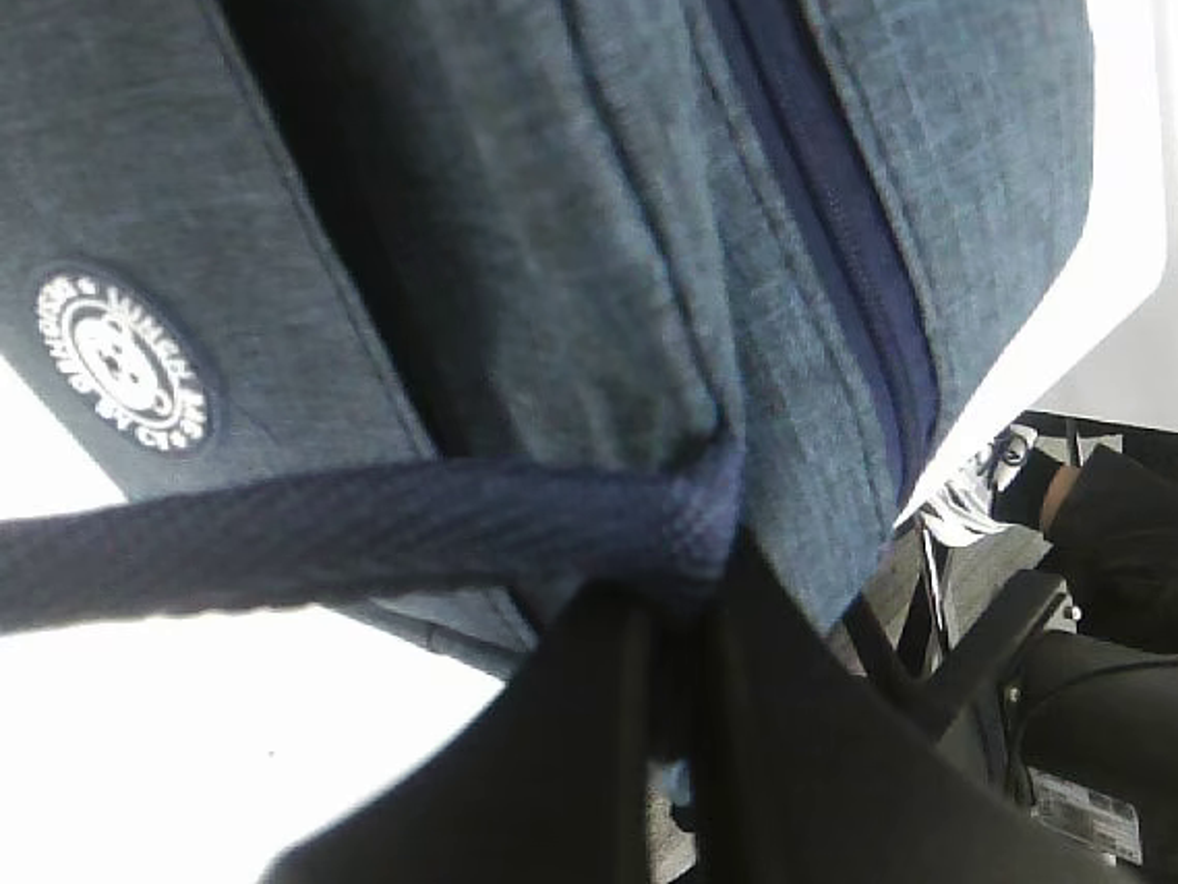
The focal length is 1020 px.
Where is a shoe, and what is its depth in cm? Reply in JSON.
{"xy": [959, 512], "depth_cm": 112.4}
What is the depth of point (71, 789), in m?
0.229
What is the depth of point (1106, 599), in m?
1.037
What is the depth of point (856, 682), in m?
0.084
